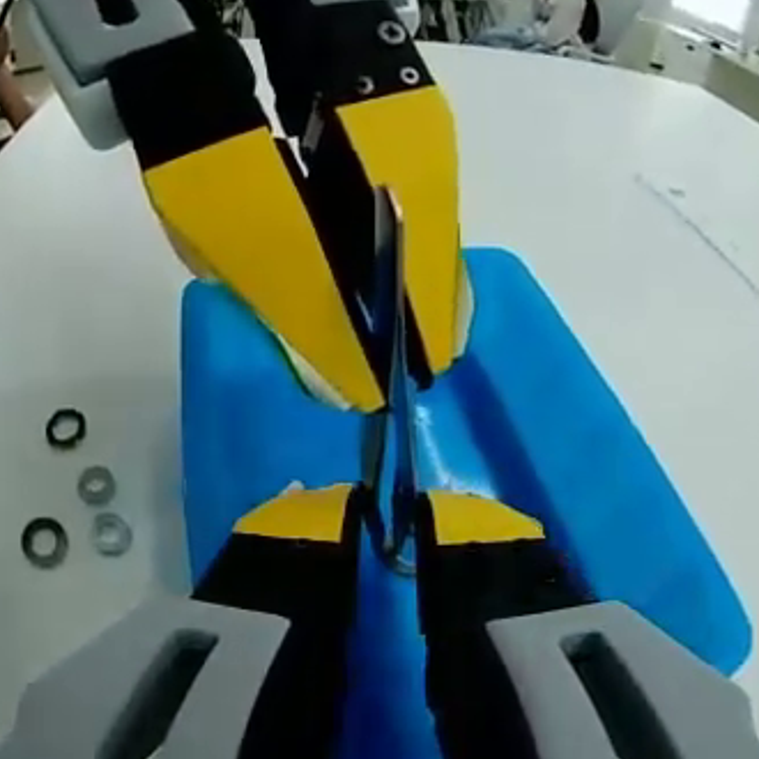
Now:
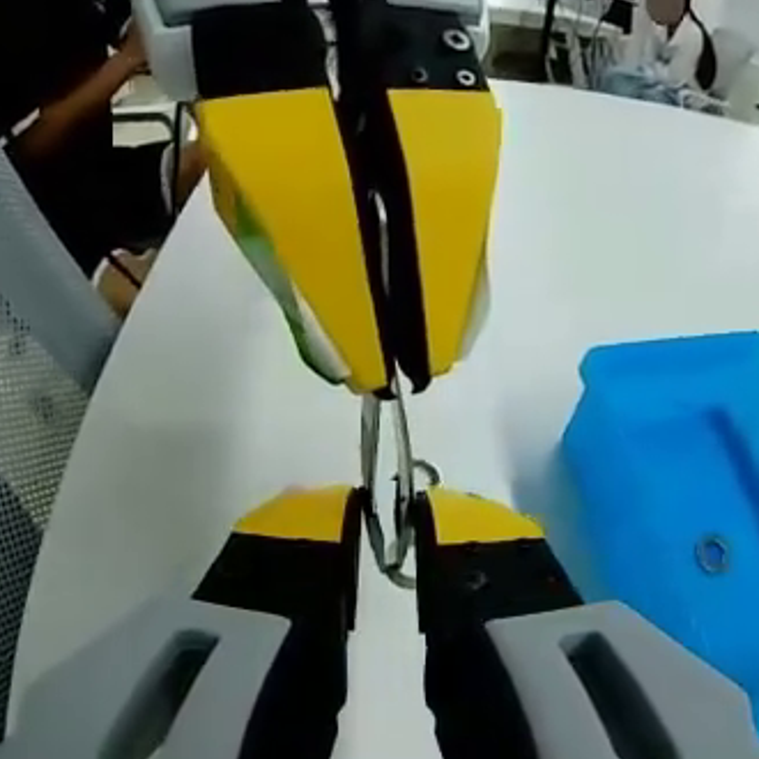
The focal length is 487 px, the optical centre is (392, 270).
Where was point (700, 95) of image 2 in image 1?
[583, 51]
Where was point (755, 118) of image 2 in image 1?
[651, 75]
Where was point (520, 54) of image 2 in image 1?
hidden
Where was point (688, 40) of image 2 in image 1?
out of view
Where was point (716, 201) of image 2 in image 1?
[537, 134]
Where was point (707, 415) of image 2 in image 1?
hidden
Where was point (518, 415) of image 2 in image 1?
hidden
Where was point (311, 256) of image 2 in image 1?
moved
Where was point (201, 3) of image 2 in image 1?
moved
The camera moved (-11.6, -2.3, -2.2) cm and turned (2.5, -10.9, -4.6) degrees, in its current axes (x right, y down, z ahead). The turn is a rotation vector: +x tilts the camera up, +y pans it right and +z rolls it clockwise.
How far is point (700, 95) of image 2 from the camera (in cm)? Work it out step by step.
Match in image 1: (583, 51)
Lens distortion: too large to triangulate
Depth by eye ≈ 178.6 cm
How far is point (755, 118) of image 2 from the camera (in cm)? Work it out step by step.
Match in image 1: (651, 75)
Lens distortion: too large to triangulate
Depth by eye ≈ 302.7 cm
